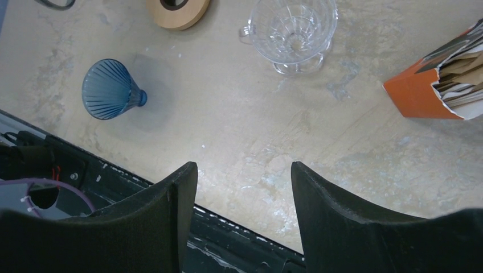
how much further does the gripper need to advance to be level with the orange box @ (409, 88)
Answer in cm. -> 12.7 cm
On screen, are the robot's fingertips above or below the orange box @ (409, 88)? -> below
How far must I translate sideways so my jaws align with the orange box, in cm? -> right by 17.8 cm
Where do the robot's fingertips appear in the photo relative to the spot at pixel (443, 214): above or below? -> above
